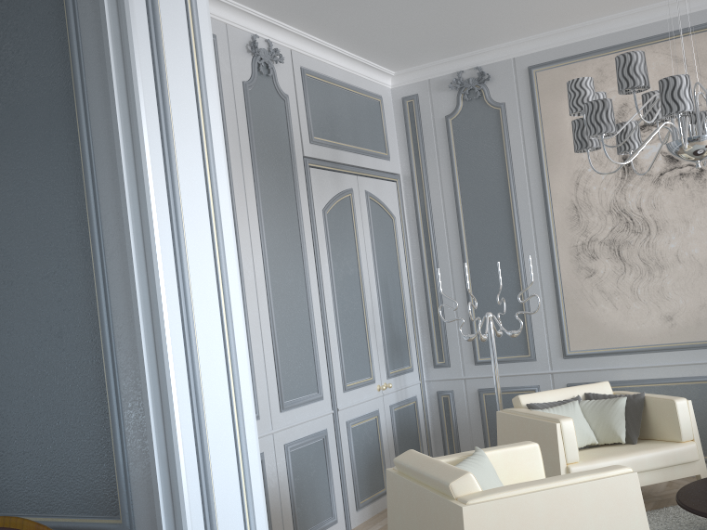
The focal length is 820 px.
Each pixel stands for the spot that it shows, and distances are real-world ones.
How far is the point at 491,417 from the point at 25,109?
12.8ft

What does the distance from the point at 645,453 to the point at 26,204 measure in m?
3.18

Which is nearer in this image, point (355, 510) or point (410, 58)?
point (355, 510)

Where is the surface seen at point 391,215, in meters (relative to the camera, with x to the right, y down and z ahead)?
(0.25, -0.32, 5.41)

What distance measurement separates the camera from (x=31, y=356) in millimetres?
2108

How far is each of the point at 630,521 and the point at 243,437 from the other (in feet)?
4.80

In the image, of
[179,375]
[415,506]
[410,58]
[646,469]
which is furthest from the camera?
[410,58]

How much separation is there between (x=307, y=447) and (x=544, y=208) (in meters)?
2.14

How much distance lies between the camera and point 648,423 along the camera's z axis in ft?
14.4

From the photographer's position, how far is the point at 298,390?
421 cm

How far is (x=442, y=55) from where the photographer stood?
5287 millimetres

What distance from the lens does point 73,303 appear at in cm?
203

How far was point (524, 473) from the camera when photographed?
3430mm

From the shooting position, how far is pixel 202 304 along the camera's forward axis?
204cm

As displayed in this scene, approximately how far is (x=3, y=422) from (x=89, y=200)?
0.66m

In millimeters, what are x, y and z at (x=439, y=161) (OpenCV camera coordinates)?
(574, -684, 5483)

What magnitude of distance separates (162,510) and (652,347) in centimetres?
368

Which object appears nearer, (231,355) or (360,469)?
(231,355)

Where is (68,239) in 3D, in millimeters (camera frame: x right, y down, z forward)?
(-701, -64, 2038)

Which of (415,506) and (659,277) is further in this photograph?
(659,277)

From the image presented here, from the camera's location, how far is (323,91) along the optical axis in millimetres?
4833

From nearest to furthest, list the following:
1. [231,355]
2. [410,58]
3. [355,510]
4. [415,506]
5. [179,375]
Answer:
[179,375]
[231,355]
[415,506]
[355,510]
[410,58]

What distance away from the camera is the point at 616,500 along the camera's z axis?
277 cm
